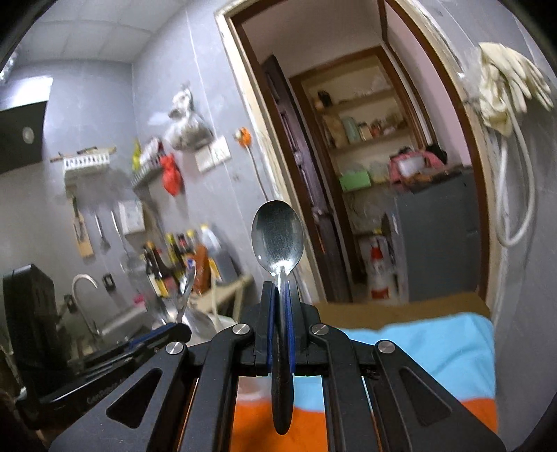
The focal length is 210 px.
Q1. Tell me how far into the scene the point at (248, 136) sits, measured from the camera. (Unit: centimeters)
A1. It's about 67.9 cm away.

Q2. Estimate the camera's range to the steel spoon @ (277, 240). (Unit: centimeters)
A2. Somewhere near 12.8 cm.

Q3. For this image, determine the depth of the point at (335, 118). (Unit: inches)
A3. 66.4 in or so.

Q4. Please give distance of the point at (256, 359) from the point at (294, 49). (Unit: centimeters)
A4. Somewhere around 232.1 cm.

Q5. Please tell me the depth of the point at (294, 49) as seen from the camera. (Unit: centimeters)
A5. I'd estimate 150.5 cm.

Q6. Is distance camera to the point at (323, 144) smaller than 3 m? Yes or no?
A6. yes

